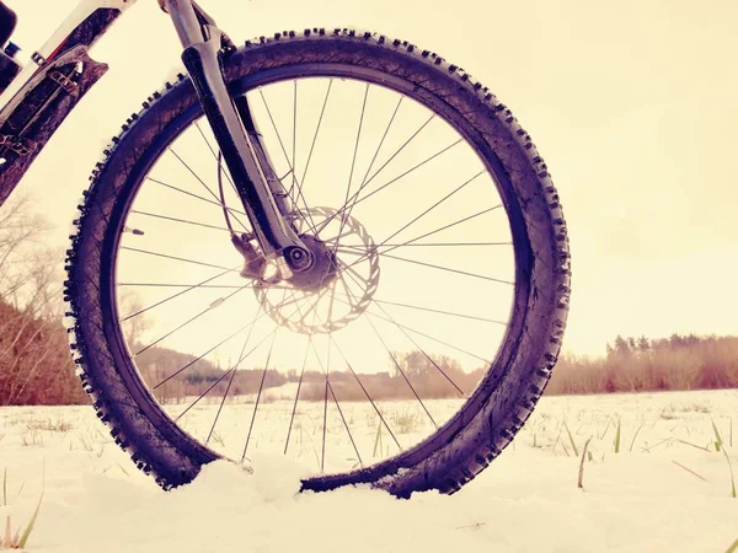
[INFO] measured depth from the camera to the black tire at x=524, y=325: 77.2 centimeters.
